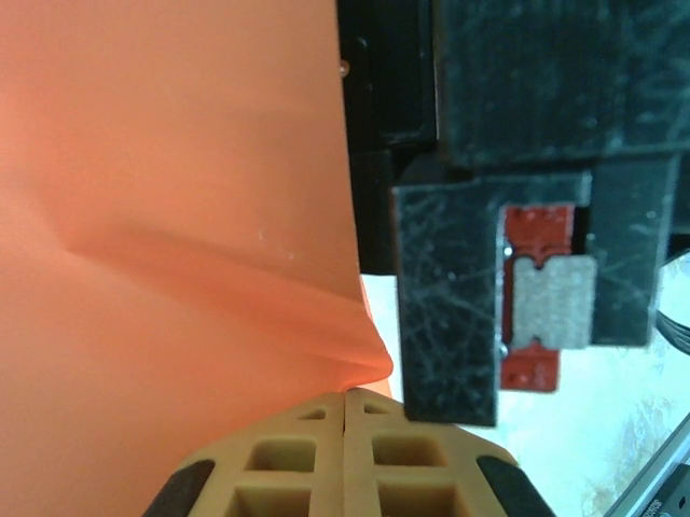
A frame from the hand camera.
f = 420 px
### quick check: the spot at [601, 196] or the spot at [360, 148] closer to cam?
spot at [601, 196]

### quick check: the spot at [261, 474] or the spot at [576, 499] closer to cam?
spot at [261, 474]

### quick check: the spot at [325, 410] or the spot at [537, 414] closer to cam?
spot at [325, 410]

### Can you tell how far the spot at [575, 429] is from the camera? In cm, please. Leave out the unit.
31.0

